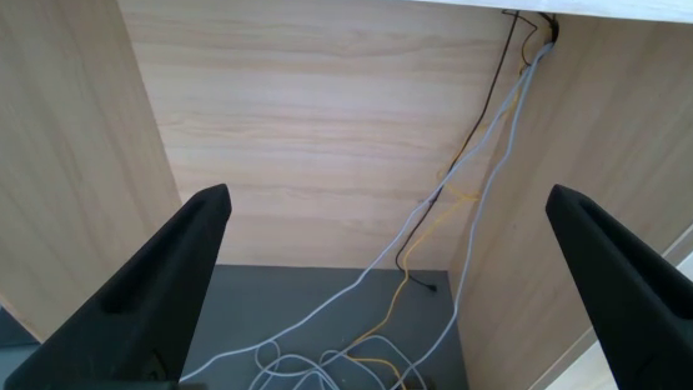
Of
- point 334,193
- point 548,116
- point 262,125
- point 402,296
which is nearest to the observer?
point 548,116

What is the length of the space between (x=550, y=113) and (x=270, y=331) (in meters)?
0.826

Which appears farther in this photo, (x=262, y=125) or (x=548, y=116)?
(x=262, y=125)

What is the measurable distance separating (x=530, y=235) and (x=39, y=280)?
76.5 centimetres

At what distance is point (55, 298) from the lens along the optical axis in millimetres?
587

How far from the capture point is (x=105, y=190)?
27.48 inches

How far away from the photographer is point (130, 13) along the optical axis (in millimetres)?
750

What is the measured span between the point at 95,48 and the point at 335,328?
2.631 ft

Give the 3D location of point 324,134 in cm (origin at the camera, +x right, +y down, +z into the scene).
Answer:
(-4.7, -12.6, 91.4)

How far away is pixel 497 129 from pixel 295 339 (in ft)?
2.320

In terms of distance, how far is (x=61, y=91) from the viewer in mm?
593

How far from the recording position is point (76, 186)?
2.046 ft

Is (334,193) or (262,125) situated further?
(334,193)

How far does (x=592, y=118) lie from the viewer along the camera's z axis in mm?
614

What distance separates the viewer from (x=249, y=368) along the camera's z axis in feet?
3.379

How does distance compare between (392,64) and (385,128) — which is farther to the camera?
(385,128)

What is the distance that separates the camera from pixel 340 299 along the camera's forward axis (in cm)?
115.7

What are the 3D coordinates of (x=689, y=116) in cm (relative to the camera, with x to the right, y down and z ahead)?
(37.2, -8.5, 45.0)

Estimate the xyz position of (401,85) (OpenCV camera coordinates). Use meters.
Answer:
(0.108, -0.211, 0.835)

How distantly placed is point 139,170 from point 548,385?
0.827m

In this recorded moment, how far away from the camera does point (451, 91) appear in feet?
2.760

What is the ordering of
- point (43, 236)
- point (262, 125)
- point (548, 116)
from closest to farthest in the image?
point (43, 236) → point (548, 116) → point (262, 125)

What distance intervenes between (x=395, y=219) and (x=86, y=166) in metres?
0.687
